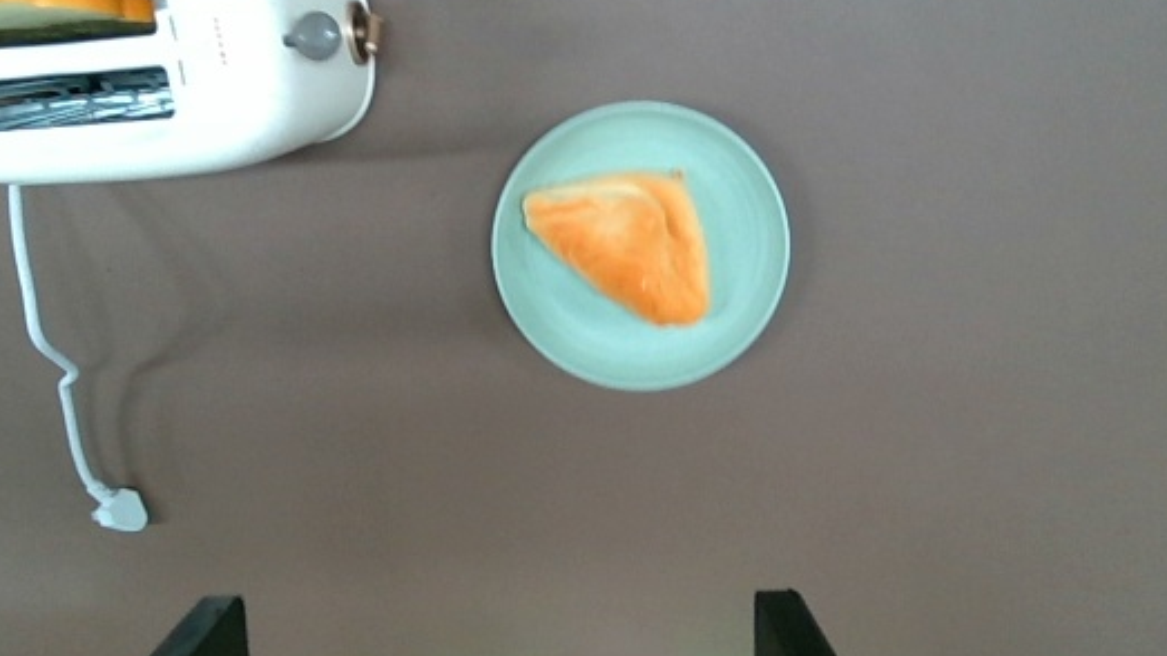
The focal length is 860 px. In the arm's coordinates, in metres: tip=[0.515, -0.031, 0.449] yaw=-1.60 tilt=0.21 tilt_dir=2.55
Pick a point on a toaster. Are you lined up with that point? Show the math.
Toaster: pixel (248, 70)
Spot straight below the gripper: (626, 165)
Gap right in the image ≈ -0.179 m
Gap up in the image ≈ 0.076 m
Image right, in the arm's axes = (cos(yaw), sin(yaw)) = (cos(-1.60), sin(-1.60)) = (-0.029, -1.000)
Image up, in the arm's axes = (-sin(yaw), cos(yaw)) = (1.000, -0.029)
Move = gap right * image right + gap up * image up = -0.179 * (-0.029, -1.000) + 0.076 * (1.000, -0.029) = (0.081, 0.177) m
Goal = tip + move = (0.515, -0.031) + (0.081, 0.177) = (0.596, 0.146) m
Distance to move = sqrt(0.081^2 + 0.177^2) = 0.195 m
Lined up (within 0.02 m)? 0.195 >= 0.02, so no
